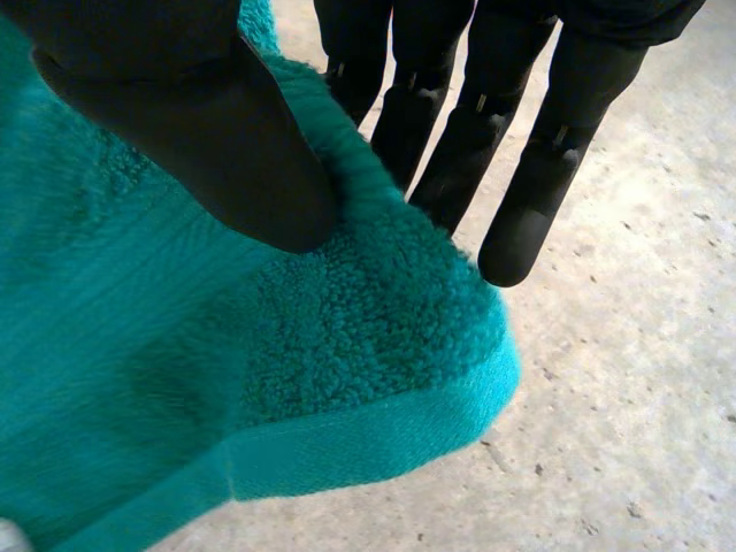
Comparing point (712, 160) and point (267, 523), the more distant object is point (712, 160).
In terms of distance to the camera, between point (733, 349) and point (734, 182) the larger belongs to point (734, 182).
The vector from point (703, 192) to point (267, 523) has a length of 553 mm.
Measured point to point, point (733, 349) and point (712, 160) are 229 mm apart.
